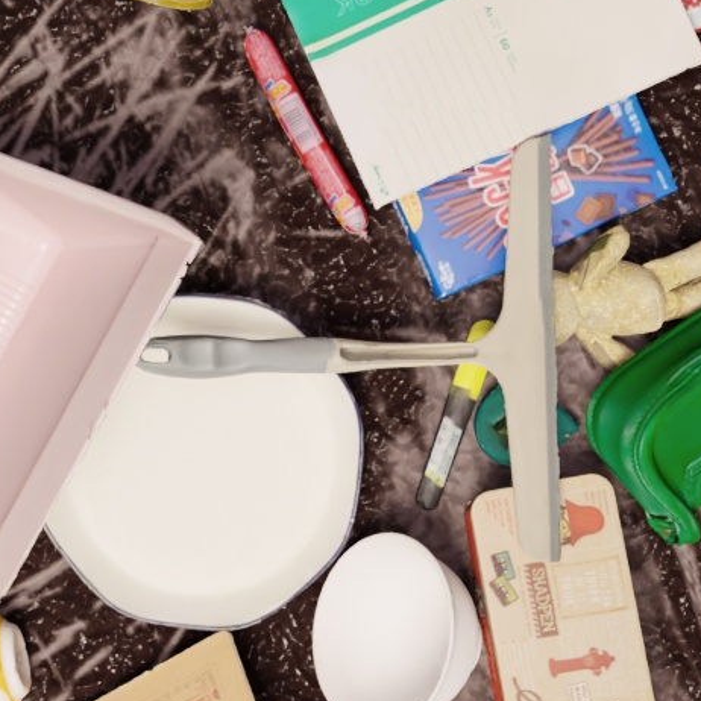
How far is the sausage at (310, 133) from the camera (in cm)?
86.4
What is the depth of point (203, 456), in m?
0.841
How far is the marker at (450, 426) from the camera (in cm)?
86.7
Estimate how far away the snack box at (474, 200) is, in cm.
85.2
